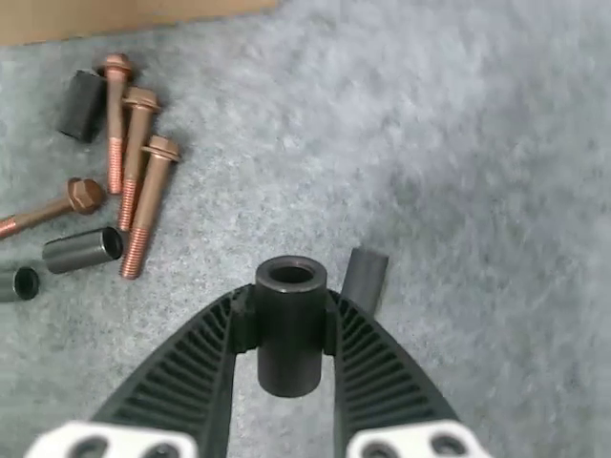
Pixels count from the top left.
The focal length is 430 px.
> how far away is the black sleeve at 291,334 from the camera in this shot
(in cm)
approximately 12.0 cm
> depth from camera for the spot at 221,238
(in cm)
approximately 22.4 cm
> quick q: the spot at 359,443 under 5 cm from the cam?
nope
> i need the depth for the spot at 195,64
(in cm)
approximately 23.8 cm
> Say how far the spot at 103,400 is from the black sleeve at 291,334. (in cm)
approximately 15.6 cm
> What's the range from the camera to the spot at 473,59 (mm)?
approximately 217 mm
